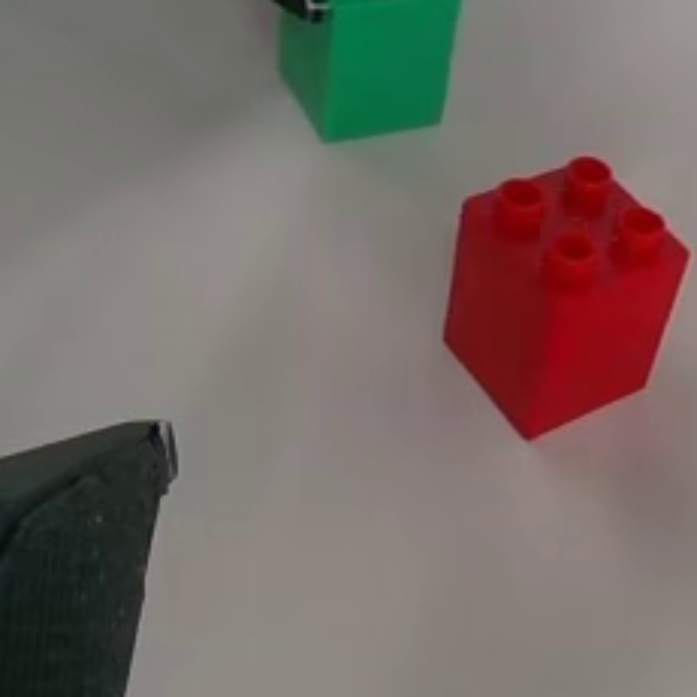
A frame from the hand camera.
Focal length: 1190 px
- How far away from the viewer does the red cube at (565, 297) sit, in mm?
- around 208 millimeters
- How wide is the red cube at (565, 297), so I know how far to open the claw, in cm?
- around 5.0 centimeters
